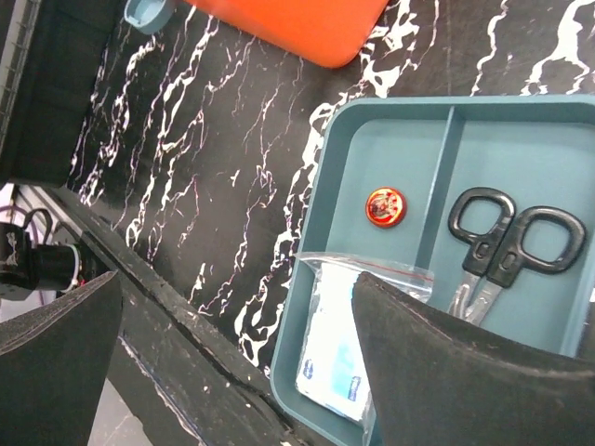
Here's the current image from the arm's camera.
From the wrist camera's view, which side of the scissors faces toward the gripper: left or right? -> Left
Which side edge of the image is the tray at (543, 148) not close to, left or right? -> Left
